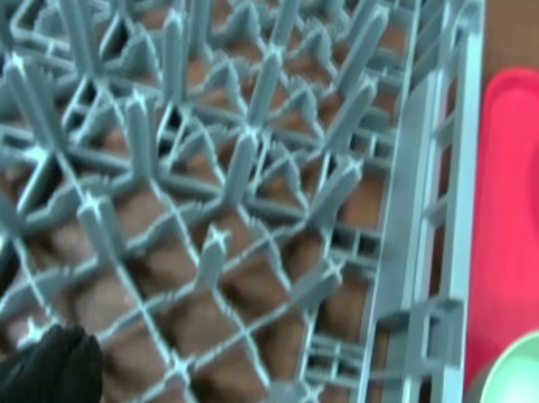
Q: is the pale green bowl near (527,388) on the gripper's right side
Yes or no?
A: Yes
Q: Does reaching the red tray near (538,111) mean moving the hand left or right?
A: Right
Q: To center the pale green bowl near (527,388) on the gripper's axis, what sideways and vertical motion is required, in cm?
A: 12cm to the right and 19cm down
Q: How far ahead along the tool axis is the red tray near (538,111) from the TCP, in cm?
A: 34cm
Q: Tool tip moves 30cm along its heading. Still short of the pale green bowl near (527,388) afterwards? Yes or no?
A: No
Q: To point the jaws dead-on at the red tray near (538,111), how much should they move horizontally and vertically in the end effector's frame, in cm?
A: 17cm to the right and 7cm down
